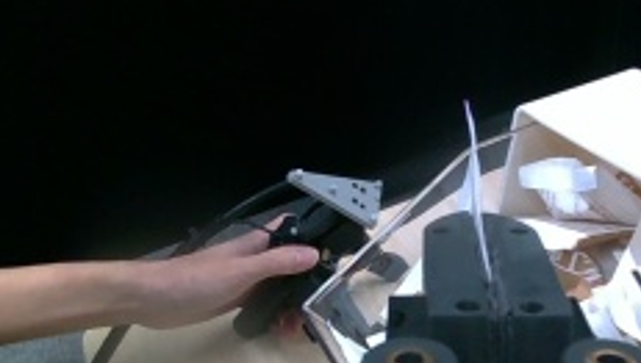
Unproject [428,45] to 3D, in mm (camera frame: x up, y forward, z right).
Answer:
(176, 783, 142)

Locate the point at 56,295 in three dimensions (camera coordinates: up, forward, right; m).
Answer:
(-0.079, 0.440, -0.176)

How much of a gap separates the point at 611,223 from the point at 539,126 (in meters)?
0.048

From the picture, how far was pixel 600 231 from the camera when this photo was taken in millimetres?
210

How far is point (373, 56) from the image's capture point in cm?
75.3

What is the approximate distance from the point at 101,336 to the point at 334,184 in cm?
26.9

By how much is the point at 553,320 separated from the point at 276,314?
443 mm

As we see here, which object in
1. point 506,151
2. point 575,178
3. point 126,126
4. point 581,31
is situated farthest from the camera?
point 581,31

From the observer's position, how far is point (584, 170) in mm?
208

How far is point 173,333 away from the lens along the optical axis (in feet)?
1.786

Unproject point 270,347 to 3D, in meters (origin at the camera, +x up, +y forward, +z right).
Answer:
(-0.138, 0.506, -0.040)

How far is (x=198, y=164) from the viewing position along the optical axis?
27.76 inches

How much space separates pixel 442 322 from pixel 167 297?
1.272ft

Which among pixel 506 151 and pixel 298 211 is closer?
pixel 506 151

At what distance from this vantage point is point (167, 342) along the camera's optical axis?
1.761 ft

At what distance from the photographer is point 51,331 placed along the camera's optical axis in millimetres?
450

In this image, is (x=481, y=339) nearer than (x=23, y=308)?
Yes

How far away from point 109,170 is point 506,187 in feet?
1.661

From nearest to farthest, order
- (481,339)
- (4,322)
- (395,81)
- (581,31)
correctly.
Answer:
(481,339) < (4,322) < (395,81) < (581,31)

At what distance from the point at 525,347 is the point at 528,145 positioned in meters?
0.178

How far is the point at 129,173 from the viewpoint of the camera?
675mm

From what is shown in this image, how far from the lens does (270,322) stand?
508mm

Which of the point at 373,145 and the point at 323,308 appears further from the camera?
the point at 373,145
